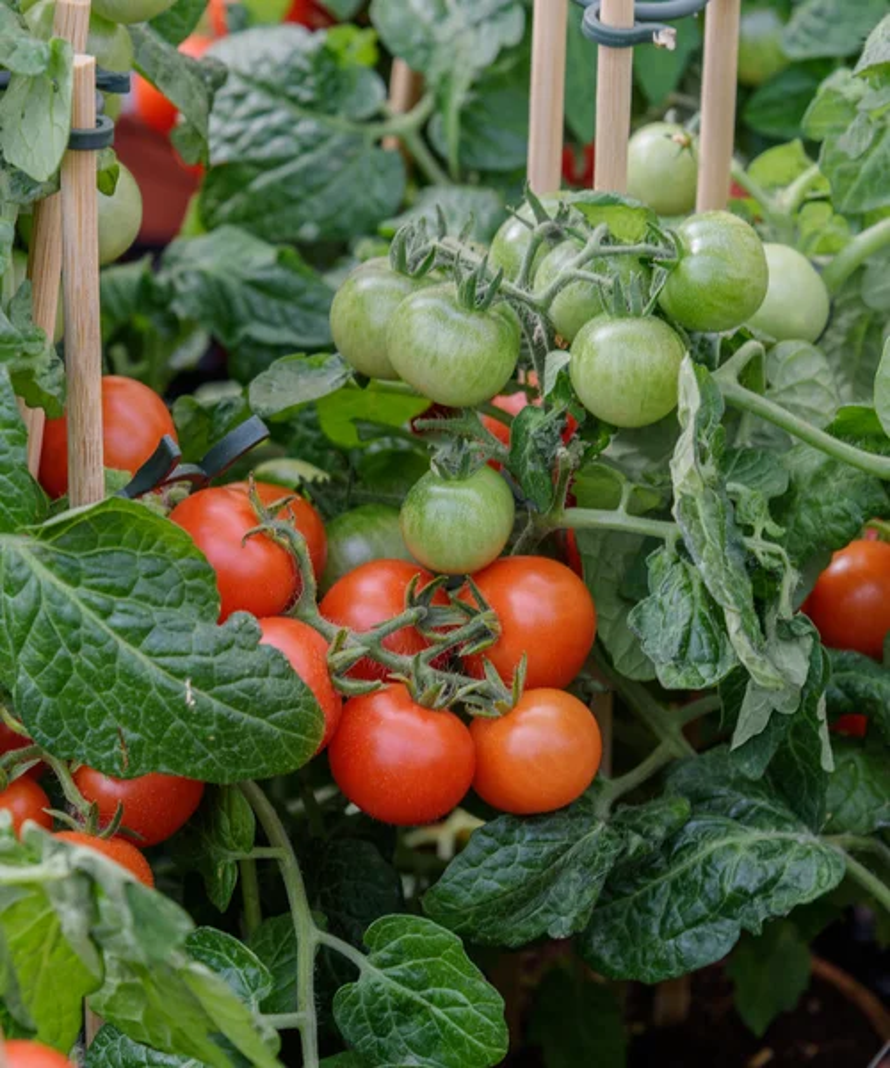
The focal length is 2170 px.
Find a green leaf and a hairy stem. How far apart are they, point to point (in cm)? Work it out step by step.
Green leaf: at (714, 520), depth ≈ 61.0 cm
Hairy stem: at (298, 915), depth ≈ 64.3 cm
Gap in the image plane ≈ 16.7 cm
Depth gap = 64.3 - 61.0 = 3.3 cm
Straight-line distance = √(gap in the image plane² + depth gap²) = √(16.7² + 3.3²) = 17.0 cm
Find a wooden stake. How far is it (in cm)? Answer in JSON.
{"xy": [84, 296], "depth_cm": 61.8}
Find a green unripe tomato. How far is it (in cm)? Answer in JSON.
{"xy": [453, 347], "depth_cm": 62.1}
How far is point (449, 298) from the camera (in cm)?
62.8
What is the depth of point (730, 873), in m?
0.665
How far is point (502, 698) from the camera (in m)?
0.643
